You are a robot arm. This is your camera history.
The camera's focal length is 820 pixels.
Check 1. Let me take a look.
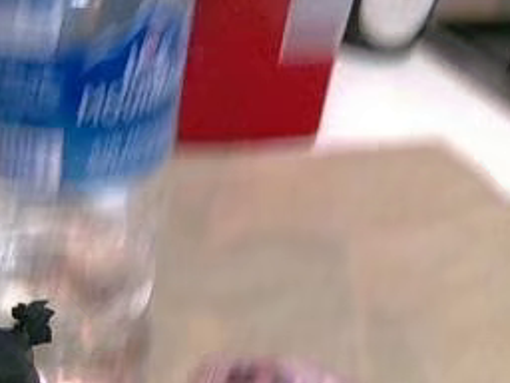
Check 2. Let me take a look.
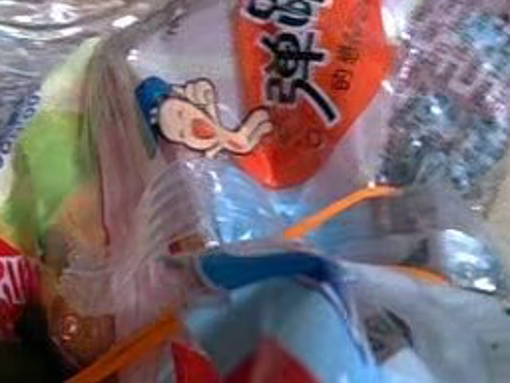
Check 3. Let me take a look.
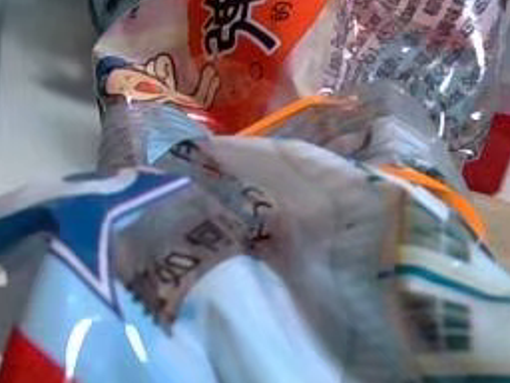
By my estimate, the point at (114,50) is 0.127 m from the camera.
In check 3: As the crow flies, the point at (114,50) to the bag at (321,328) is 0.075 m.
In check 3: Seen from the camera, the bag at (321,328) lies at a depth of 0.065 m.
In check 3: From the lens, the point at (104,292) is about 0.062 m away.
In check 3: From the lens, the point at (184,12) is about 0.124 m away.
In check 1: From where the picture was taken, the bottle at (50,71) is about 0.159 m away.
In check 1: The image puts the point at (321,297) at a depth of 0.337 m.
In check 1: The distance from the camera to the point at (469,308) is 0.350 m.
